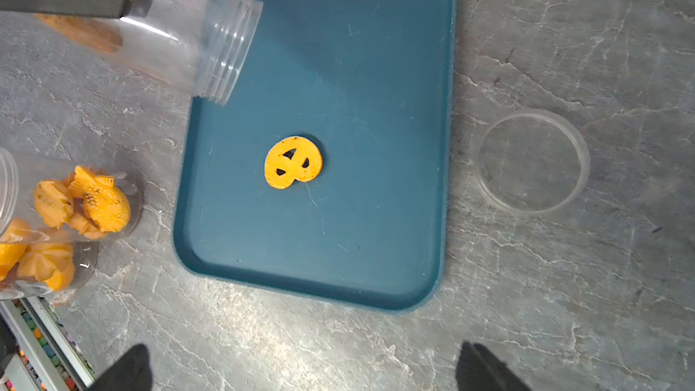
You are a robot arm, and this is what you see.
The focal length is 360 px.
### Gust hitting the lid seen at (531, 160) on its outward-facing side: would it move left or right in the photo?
Left.

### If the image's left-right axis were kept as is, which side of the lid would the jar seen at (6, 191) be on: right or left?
Left.

